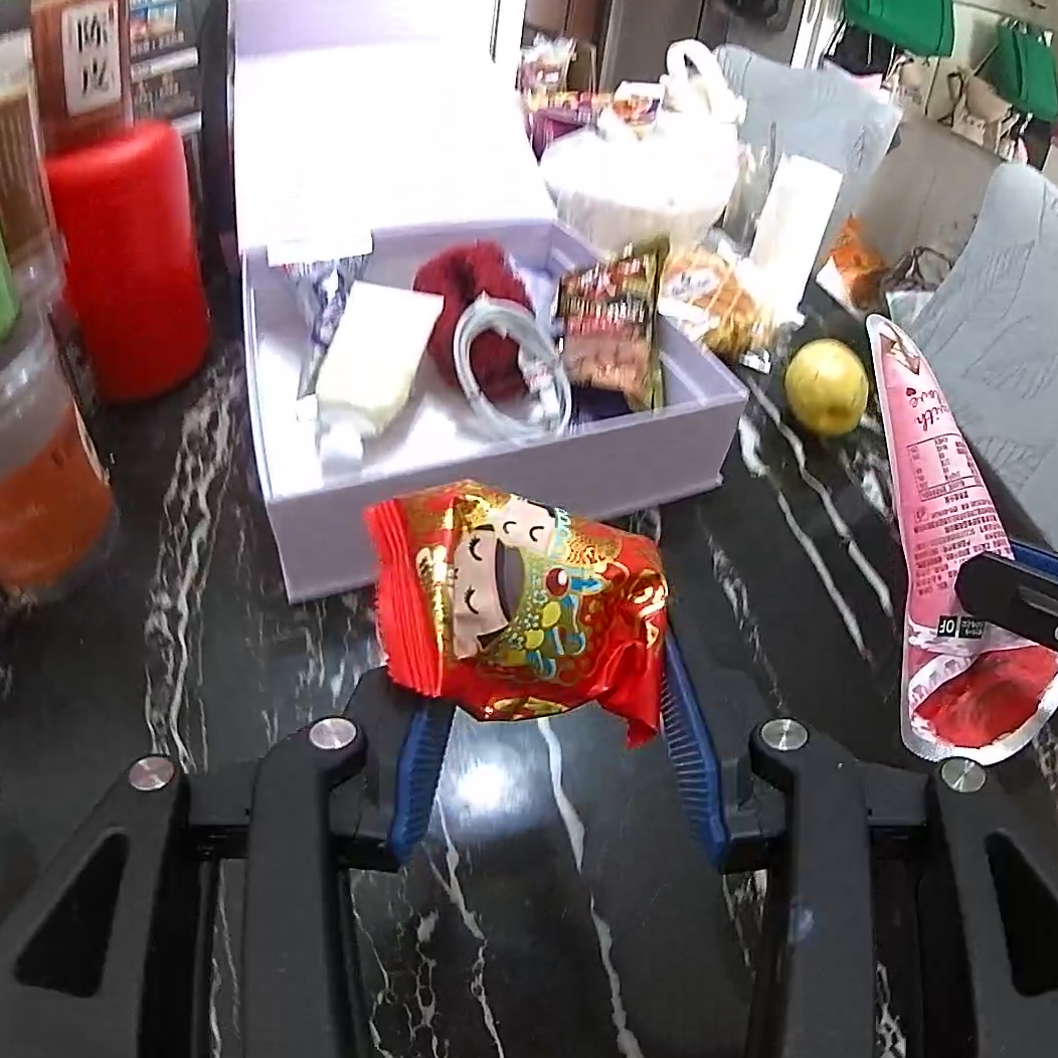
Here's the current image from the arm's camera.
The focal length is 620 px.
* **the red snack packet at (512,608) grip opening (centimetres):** 5.1
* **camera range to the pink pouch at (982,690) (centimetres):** 14.1
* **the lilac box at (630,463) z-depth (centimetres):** 27.5
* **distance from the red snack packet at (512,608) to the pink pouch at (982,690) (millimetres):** 146
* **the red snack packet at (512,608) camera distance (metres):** 0.103
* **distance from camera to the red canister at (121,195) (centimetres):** 23.7
